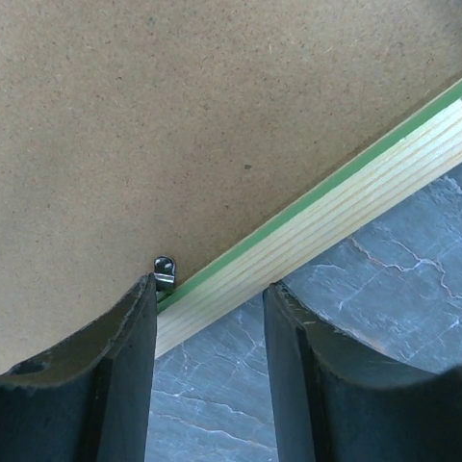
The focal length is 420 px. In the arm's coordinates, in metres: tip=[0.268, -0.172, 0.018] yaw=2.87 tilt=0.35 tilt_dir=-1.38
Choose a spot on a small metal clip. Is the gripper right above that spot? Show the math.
Small metal clip: pixel (163, 265)
Where the gripper would land: (213, 284)
Offset right in the picture ≈ -0.019 m
Offset up in the picture ≈ 0.004 m
Picture right, in the arm's axes = (cos(yaw), sin(yaw)) = (cos(2.87), sin(2.87)) = (-0.963, 0.268)
Picture up, in the arm's axes = (-sin(yaw), cos(yaw)) = (-0.268, -0.963)
Move = offset right × picture right + offset up × picture up = -0.019 × (-0.963, 0.268) + 0.004 × (-0.268, -0.963) = (0.017, -0.009) m
New position = tip + move = (0.268, -0.172) + (0.017, -0.009) = (0.285, -0.181) m
Distance to move = √(0.017² + (-0.009)²) = 0.019 m
Lined up (within 0.02 m)? 0.019 < 0.02, so yes
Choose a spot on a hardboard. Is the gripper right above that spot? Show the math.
Hardboard: pixel (55, 140)
Where the gripper would land: (213, 284)
Offset right in the picture ≈ -0.051 m
Offset up in the picture ≈ 0.049 m
Picture right, in the arm's axes = (cos(yaw), sin(yaw)) = (cos(2.87), sin(2.87)) = (-0.963, 0.268)
Picture up, in the arm's axes = (-sin(yaw), cos(yaw)) = (-0.268, -0.963)
Move = offset right × picture right + offset up × picture up = -0.051 × (-0.963, 0.268) + 0.049 × (-0.268, -0.963) = (0.036, -0.061) m
New position = tip + move = (0.268, -0.172) + (0.036, -0.061) = (0.304, -0.233) m
Distance to move = √(0.036² + (-0.061)²) = 0.071 m
Lined up (within 0.02 m)? 0.071 ≥ 0.02, so no
